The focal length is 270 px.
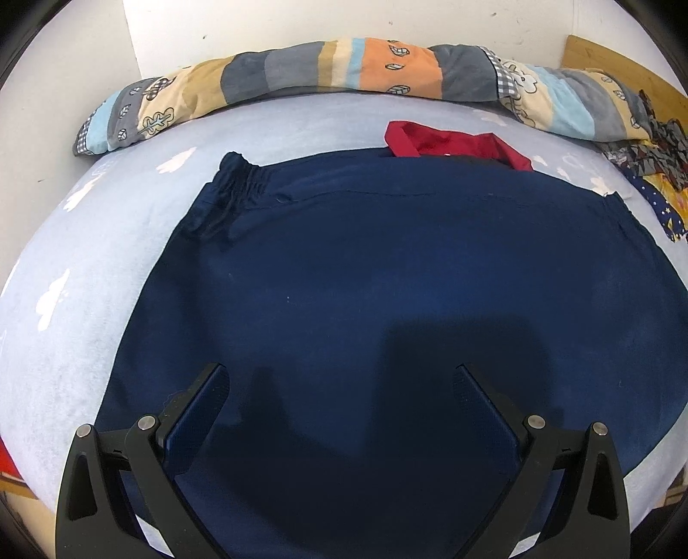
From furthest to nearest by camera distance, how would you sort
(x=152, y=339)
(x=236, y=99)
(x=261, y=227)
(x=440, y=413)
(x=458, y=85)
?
(x=236, y=99) > (x=458, y=85) > (x=261, y=227) > (x=152, y=339) > (x=440, y=413)

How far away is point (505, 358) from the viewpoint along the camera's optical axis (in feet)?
0.370

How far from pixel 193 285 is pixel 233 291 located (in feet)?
0.105

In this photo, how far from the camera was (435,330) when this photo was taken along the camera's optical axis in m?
0.127

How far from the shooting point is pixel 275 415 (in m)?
0.109

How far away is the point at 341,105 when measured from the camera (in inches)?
15.84

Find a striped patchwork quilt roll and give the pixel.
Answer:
(344, 69)

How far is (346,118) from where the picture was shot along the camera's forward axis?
356 mm

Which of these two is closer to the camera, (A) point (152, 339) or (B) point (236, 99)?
(A) point (152, 339)

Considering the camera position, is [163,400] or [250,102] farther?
[250,102]

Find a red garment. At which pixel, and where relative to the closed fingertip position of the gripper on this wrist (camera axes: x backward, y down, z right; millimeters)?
(455, 143), offset (-134, -207, 136)

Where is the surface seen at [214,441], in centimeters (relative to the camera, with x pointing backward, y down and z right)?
(-9.9, 7.4, -6.2)

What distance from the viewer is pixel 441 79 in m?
0.376

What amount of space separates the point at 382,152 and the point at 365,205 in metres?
0.098

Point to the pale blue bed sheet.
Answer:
(77, 275)

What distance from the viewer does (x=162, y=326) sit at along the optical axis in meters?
0.131

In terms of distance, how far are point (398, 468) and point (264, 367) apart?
0.080 metres

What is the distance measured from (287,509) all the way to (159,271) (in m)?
0.167

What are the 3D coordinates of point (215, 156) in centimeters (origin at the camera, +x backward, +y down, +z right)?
(-31.5, -18.8, -18.5)

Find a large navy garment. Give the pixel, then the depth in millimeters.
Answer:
(387, 275), 149 millimeters

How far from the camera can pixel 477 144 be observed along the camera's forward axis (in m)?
0.257
